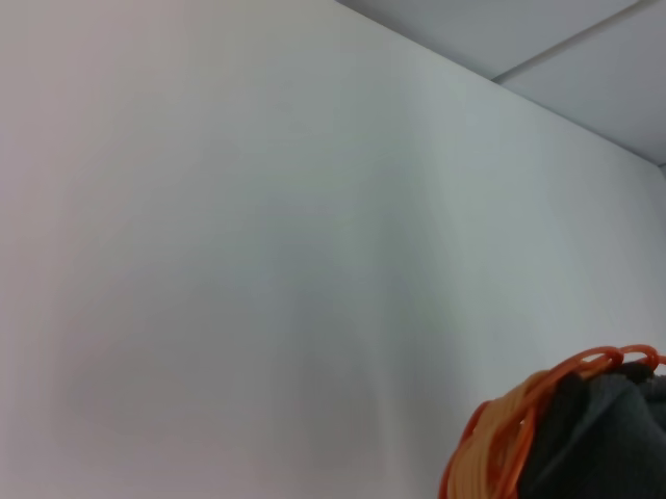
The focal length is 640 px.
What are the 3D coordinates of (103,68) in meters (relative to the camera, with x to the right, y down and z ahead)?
(-0.098, -0.081, 0.276)

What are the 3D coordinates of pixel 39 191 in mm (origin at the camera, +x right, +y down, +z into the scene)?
(-111, -25, 245)

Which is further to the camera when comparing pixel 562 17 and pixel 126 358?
pixel 562 17

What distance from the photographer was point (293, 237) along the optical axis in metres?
0.322

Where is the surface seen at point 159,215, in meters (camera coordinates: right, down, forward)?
(-0.074, -0.018, 0.276)

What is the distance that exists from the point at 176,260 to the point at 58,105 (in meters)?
0.077

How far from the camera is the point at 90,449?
0.233m

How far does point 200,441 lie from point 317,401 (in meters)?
0.065

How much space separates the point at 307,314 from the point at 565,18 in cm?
28.9

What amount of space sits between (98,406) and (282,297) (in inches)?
3.93

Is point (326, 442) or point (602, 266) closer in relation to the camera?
point (326, 442)

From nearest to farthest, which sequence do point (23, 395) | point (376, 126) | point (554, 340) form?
point (23, 395)
point (376, 126)
point (554, 340)

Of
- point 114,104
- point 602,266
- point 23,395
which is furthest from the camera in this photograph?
point 602,266

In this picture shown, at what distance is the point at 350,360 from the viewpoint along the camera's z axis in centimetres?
32.8

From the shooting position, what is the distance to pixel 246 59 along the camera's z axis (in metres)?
0.331

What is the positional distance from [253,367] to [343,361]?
0.056m

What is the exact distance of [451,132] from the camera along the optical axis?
17.46 inches

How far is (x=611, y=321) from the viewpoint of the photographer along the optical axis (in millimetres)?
540

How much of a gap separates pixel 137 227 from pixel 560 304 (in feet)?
1.121

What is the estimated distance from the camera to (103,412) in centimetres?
24.0

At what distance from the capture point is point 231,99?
1.041 ft

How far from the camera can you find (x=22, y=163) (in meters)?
0.243
